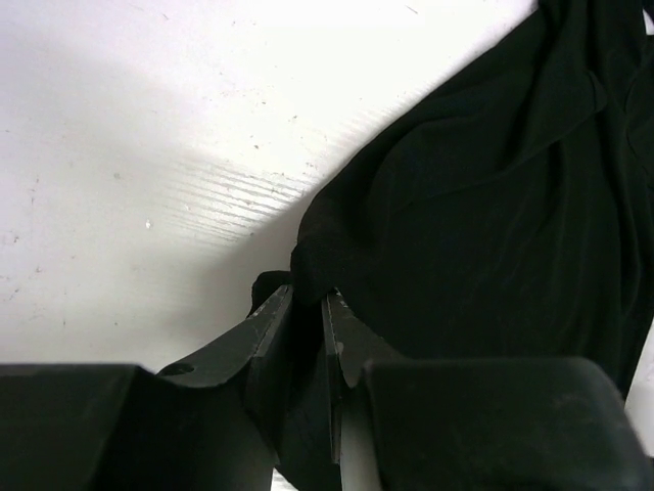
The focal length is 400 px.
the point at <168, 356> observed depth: 0.18 meters
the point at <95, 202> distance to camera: 0.17 meters
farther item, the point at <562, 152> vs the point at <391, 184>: the point at <562, 152>
